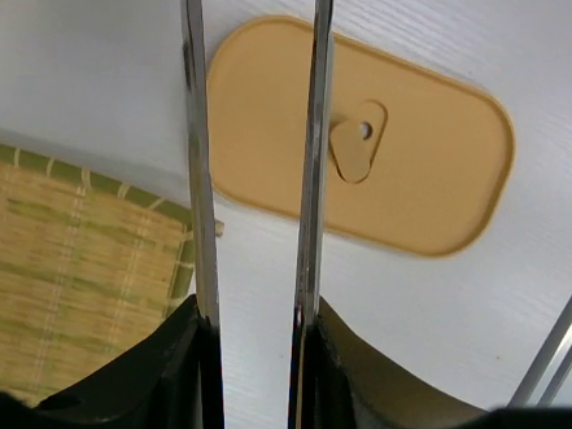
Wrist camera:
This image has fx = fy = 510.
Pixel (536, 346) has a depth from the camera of thirty-six centimetres.
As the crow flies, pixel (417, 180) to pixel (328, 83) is eight centimetres.
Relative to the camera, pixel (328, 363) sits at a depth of nine centimetres.
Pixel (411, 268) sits thirty-two centimetres from the camera.
